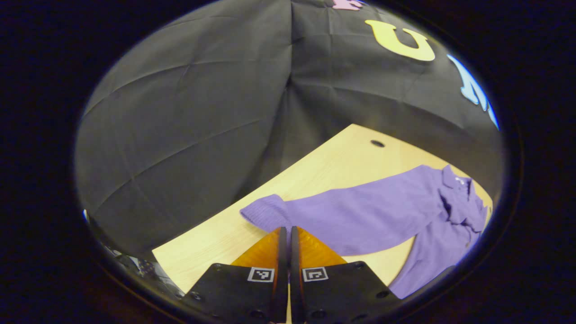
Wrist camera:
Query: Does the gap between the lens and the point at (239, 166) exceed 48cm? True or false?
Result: true
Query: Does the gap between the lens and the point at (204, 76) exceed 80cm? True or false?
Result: false
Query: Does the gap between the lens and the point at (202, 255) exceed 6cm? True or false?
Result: true
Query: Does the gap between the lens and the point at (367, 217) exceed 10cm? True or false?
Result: true
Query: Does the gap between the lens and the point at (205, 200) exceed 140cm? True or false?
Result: false
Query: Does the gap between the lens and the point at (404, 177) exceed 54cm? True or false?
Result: false
